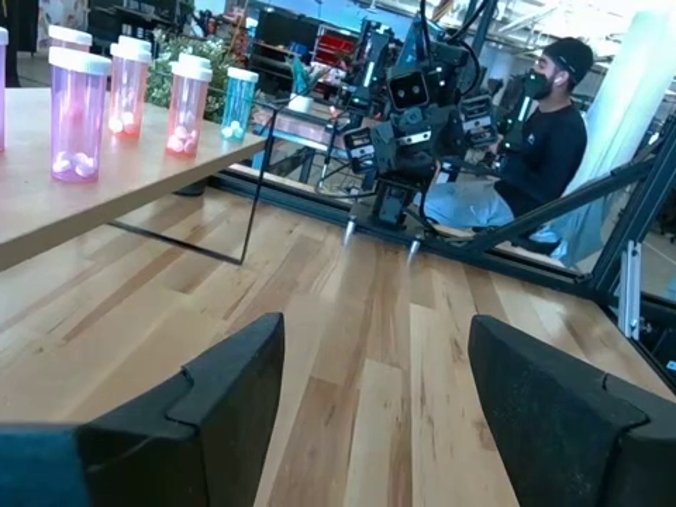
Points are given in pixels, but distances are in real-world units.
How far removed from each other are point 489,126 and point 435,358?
0.306m

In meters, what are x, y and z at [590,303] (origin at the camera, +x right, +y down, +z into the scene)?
(0.400, 0.079, 0.712)

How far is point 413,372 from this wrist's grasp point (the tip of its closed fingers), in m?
0.327

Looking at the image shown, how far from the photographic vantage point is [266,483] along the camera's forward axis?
27.6 cm

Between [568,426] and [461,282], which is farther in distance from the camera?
[461,282]

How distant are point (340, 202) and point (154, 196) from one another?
0.535 m

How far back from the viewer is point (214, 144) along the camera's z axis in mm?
391

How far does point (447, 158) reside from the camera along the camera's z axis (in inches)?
23.41

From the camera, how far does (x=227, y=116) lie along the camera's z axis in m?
0.422

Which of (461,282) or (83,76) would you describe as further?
(461,282)

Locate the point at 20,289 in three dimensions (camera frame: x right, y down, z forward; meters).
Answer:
(-0.265, 0.030, 0.381)

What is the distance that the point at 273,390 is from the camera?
0.309ft

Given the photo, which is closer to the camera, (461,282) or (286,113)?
(461,282)

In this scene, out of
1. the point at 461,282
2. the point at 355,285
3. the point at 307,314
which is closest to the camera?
the point at 307,314

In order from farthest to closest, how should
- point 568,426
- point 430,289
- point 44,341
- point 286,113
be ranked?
point 286,113
point 430,289
point 44,341
point 568,426

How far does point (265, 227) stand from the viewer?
0.650 meters

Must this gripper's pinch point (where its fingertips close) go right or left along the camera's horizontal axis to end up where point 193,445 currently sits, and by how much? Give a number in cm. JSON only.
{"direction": "left", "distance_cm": 2.9}

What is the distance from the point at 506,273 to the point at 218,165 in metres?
0.533

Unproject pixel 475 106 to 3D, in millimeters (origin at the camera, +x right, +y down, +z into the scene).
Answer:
(176, -189, 583)

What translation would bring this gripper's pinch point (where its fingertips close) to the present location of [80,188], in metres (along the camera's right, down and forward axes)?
(-0.142, -0.053, 0.122)

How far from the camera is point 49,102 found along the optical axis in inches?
14.44

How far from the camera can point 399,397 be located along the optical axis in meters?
0.381

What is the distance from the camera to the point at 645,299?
0.734m

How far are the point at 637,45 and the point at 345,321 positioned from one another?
3.278 meters

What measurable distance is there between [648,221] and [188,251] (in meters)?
0.648

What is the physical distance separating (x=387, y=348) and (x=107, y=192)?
295mm

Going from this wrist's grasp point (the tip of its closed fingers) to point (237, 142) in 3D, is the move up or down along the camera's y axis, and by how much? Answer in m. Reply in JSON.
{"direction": "up", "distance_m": 0.120}
